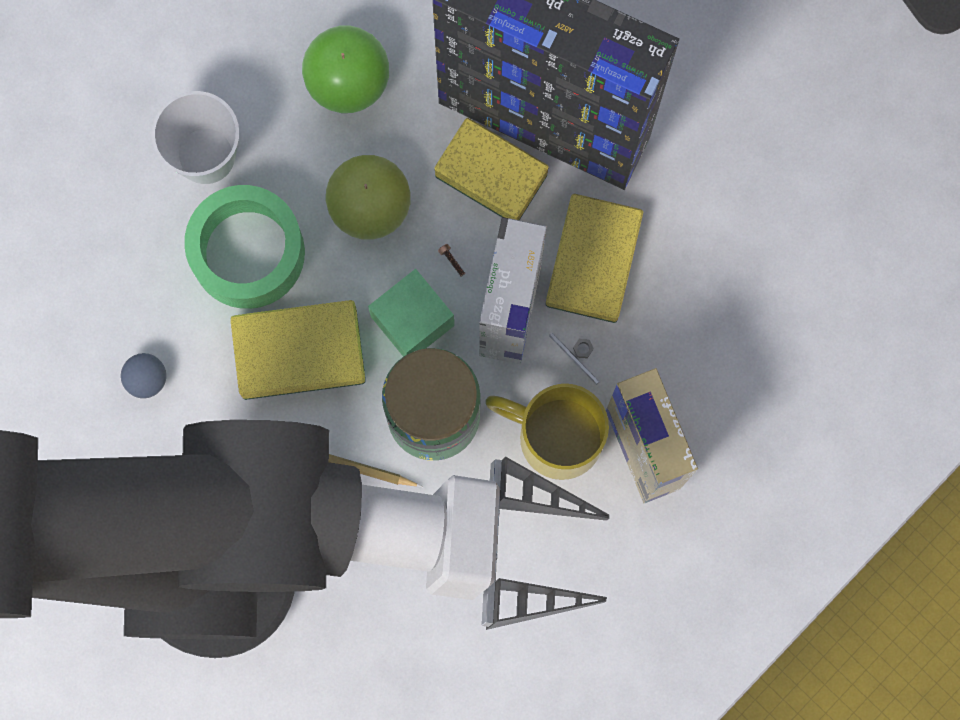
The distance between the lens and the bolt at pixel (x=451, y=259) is 1.98m.
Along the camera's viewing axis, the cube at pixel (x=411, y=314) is 1.93m out.
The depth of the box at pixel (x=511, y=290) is 1.81m.
